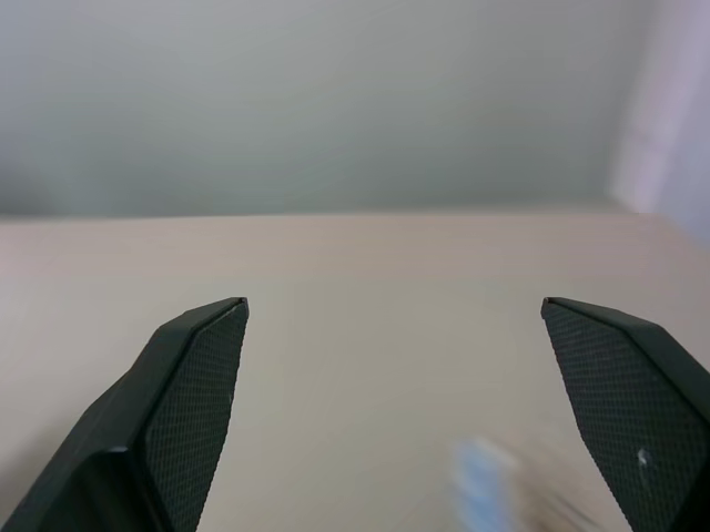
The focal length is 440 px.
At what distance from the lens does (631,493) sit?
7.1 cm

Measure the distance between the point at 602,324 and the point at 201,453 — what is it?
2.98 inches

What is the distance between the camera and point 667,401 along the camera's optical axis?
0.208 ft

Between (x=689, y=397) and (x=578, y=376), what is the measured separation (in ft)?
0.095

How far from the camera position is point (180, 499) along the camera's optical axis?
0.065 m

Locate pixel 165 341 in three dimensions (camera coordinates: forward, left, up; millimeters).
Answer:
(73, 31, -13)

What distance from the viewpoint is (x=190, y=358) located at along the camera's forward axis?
0.232ft

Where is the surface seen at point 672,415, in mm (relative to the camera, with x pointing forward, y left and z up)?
(62, -47, -22)

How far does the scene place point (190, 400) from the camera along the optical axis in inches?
2.73

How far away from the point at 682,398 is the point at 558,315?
0.036 meters

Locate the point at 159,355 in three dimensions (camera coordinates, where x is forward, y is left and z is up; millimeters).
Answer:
(70, 31, -14)

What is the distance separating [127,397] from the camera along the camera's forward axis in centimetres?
6.2

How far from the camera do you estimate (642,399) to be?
0.069m

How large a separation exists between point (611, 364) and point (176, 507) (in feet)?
0.250

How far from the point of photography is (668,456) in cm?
6.3

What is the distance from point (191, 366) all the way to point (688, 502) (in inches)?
2.99

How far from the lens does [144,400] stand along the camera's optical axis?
2.39 inches
